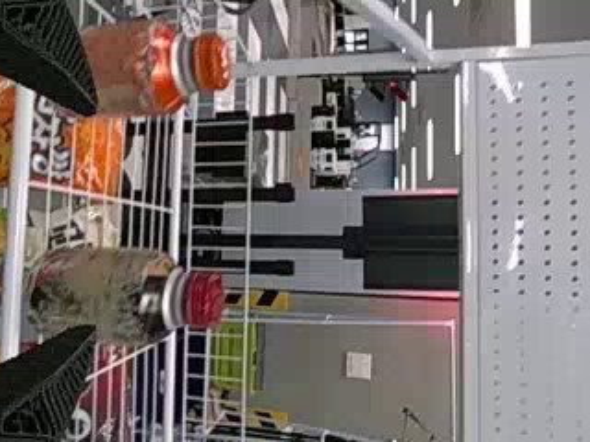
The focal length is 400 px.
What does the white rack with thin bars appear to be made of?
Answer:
The rack appears to be made of white-coated metal wire.
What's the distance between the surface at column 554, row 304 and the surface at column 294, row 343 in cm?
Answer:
About 174.3 cm
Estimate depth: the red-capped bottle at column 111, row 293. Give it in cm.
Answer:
About 24.3 cm
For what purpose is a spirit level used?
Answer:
A spirit level is used to check whether a surface is perfectly horizontal or vertical.
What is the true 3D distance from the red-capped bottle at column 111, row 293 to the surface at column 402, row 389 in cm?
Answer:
About 198.8 cm
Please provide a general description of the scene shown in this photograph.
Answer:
The photograph, which appears to be rotated sideways, shows two bottles beside a white wire rack that also holds brightly coloured packages. Black gripper fingers enter from the left edge, and a white perforated panel stands on the right. An indoor space with grey surfaces, dark equipment and bright strip lights is visible in the background.
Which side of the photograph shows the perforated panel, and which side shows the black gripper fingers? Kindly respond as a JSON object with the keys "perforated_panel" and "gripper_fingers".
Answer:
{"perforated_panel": "right", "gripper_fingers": "left"}
